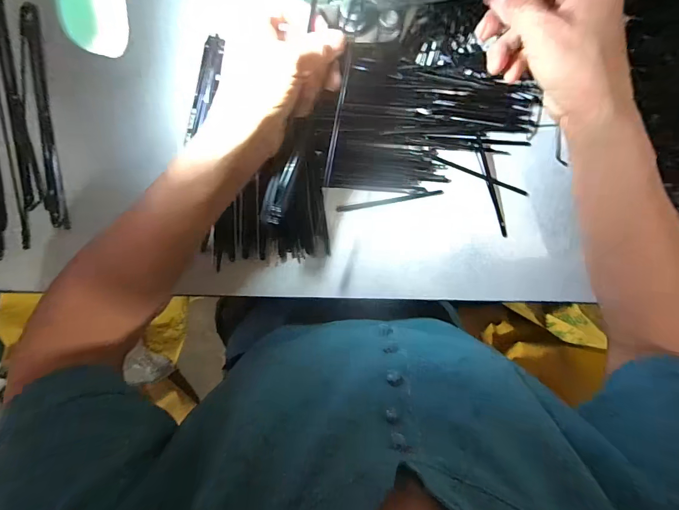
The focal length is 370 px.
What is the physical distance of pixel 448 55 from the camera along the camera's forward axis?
1.086 ft

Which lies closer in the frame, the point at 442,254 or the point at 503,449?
the point at 503,449

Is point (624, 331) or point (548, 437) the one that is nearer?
point (548, 437)

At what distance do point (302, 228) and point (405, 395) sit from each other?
0.17 metres

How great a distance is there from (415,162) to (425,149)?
15mm

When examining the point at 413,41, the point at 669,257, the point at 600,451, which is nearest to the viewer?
the point at 600,451

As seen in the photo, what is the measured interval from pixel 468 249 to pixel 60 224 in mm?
371

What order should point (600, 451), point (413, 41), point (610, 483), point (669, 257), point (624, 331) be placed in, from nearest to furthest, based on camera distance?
point (610, 483) → point (600, 451) → point (669, 257) → point (624, 331) → point (413, 41)

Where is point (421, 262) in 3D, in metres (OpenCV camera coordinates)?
(0.077, 0.007, 0.344)

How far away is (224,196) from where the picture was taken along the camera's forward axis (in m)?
0.26

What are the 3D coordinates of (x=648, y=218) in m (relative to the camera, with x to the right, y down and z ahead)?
(0.209, -0.025, 0.247)

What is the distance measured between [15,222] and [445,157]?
15.05 inches

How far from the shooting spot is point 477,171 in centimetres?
33.6

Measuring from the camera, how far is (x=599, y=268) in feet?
0.96

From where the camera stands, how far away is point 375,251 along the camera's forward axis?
0.34 meters

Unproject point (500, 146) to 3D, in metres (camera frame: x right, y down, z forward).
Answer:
(0.151, -0.101, 0.342)

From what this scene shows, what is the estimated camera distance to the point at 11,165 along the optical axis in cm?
31.3

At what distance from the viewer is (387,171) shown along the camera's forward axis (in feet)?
1.09

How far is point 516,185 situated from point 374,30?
188 millimetres

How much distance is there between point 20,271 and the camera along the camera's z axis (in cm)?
32.6

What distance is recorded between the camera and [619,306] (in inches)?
11.41

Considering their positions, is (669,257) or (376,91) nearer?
(669,257)

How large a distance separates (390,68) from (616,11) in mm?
154
